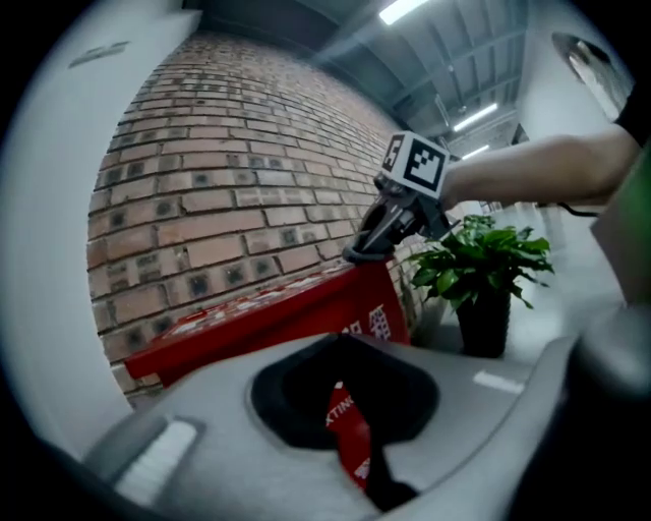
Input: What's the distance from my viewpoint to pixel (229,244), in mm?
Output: Close to 294 mm.
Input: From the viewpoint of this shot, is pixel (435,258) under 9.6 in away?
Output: Nope.
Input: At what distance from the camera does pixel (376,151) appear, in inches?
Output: That's 36.4 in.
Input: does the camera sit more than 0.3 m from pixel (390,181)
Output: Nope.
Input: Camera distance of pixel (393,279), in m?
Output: I'd estimate 0.634 m.
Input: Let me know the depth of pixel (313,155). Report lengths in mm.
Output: Estimated at 518 mm.
